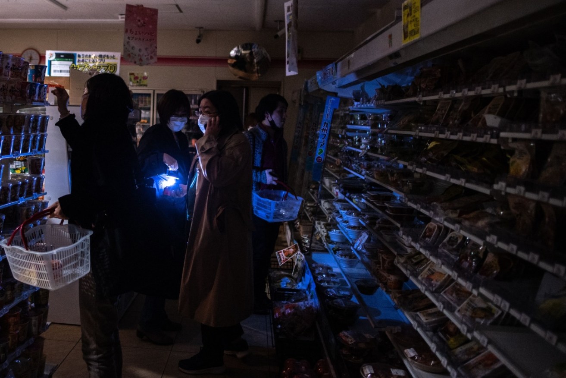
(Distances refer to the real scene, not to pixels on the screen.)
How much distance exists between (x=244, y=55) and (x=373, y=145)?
5.32 meters

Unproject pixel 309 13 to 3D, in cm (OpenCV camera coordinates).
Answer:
(43, -289, 707)

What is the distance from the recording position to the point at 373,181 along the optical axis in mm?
3105

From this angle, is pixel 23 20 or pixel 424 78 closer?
pixel 424 78

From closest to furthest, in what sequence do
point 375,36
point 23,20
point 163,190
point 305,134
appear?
point 375,36 → point 163,190 → point 305,134 → point 23,20

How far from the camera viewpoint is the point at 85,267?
215 centimetres

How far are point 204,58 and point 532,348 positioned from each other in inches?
328

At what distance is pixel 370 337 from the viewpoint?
281 centimetres

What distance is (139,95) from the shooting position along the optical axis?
357 inches

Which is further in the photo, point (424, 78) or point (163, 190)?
point (163, 190)

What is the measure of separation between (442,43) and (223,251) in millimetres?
1737

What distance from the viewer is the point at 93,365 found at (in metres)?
2.43

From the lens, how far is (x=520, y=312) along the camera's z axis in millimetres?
1308

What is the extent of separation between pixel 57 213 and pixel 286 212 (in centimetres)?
185

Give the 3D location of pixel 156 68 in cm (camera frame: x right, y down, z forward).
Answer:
(-260, -247, 880)

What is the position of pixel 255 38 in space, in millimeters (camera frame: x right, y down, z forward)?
(-557, -3042, 8656)

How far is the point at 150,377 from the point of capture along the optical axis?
3.05 metres

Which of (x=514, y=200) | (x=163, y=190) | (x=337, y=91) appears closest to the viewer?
(x=514, y=200)

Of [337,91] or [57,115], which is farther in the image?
[337,91]

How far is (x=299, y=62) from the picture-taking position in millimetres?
8539

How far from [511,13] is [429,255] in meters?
1.07

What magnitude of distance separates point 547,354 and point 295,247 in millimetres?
2778

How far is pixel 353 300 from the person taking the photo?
11.8ft
